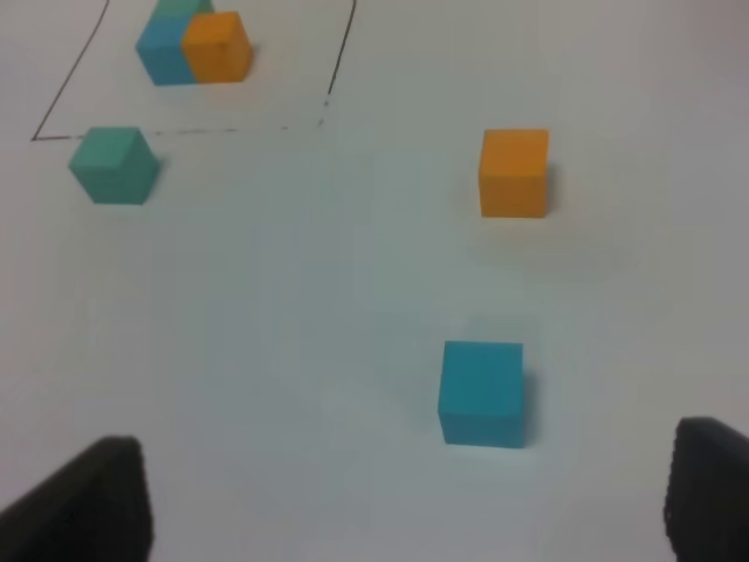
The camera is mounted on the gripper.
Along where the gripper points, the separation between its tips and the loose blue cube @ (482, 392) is 0.21 metres.
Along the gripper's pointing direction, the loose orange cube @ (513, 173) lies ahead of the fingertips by 0.33 metres.
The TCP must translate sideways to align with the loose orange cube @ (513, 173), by 0.08 metres right.
